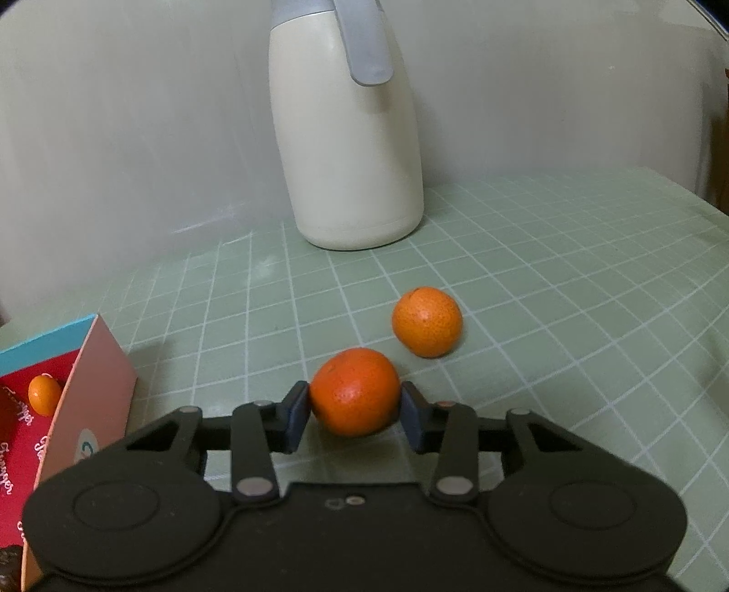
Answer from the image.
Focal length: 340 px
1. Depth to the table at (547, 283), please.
0.219 meters, roughly.
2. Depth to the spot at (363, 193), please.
0.260 meters, roughly.
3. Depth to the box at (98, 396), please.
0.145 meters, roughly.
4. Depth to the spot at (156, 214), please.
0.364 meters, roughly.
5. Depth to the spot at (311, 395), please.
0.141 meters, roughly.
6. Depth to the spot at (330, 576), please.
0.039 meters, roughly.
